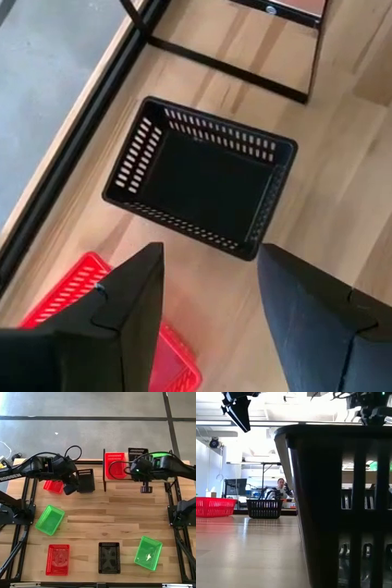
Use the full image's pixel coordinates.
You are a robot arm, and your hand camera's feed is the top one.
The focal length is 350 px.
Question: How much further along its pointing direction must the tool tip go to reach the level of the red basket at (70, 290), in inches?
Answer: Around 7.9 inches to go.

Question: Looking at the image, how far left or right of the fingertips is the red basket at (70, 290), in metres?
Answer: 0.125 metres to the left, roughly.

